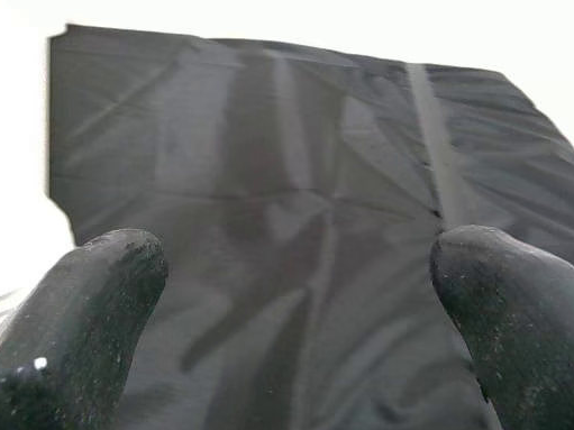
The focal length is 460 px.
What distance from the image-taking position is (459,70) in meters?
0.42

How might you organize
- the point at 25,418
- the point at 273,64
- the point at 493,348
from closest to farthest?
the point at 25,418
the point at 493,348
the point at 273,64

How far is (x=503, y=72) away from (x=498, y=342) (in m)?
0.40

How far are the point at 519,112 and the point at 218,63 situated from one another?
0.898 feet

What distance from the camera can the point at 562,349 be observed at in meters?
0.06

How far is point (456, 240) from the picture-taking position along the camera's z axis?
3.75 inches

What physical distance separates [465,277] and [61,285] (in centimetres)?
7.1

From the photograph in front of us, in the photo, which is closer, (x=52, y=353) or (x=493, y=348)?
(x=52, y=353)

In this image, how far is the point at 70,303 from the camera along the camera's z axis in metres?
0.06

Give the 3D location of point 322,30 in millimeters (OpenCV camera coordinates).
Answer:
(34, -176, 430)

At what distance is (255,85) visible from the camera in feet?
1.26

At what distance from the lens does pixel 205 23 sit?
0.44 metres

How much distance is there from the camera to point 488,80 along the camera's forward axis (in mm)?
422

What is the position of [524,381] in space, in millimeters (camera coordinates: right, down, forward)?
(36, 25, 71)

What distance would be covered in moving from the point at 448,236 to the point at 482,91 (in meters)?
0.37

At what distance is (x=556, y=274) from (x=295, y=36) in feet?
1.34

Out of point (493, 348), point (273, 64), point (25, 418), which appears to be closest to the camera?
point (25, 418)

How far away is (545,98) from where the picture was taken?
0.42 metres

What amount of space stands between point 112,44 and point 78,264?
0.41 metres

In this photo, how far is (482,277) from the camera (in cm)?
8.3

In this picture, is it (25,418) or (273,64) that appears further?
(273,64)

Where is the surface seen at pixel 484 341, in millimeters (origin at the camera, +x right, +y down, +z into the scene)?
(35, 22, 83)

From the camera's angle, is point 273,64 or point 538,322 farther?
point 273,64
